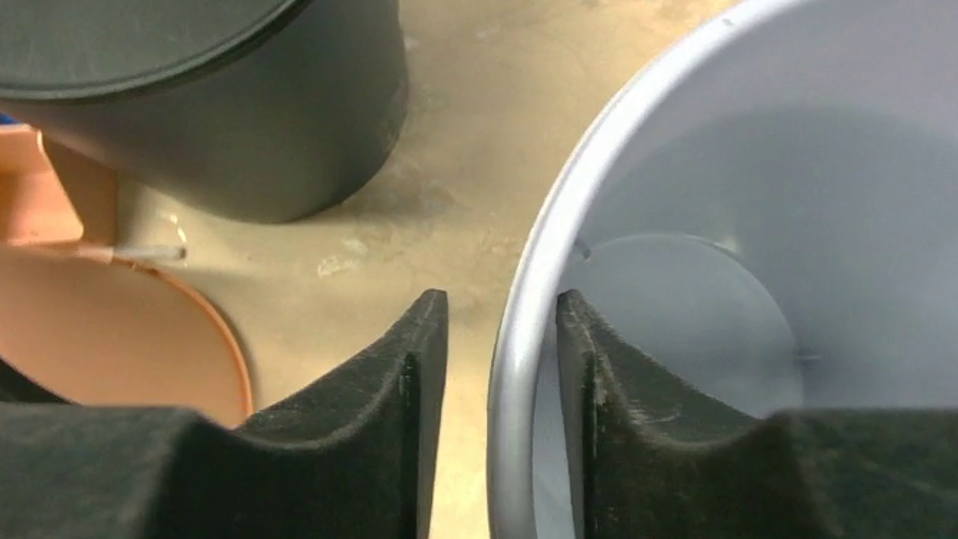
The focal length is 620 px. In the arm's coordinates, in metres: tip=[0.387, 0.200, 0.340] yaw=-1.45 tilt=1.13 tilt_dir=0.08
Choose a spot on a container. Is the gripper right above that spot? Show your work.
Container: pixel (824, 211)
Spot straight below the gripper: (502, 303)
Gap right in the image ~ 0.127 m
Gap up in the image ~ 0.044 m
Image right, in the arm's axes = (cos(yaw), sin(yaw)) = (cos(-1.45), sin(-1.45)) = (0.121, -0.993)
Image up, in the arm's axes = (-sin(yaw), cos(yaw)) = (0.993, 0.121)
Move = gap right * image right + gap up * image up = 0.127 * (0.121, -0.993) + 0.044 * (0.993, 0.121) = (0.059, -0.121) m
Target = tip + move = (0.387, 0.200) + (0.059, -0.121) = (0.446, 0.079) m
Distance to move = sqrt(0.059**2 + (-0.121)**2) = 0.135 m
Lined up (within 0.02 m)? 0.135 >= 0.02, so no
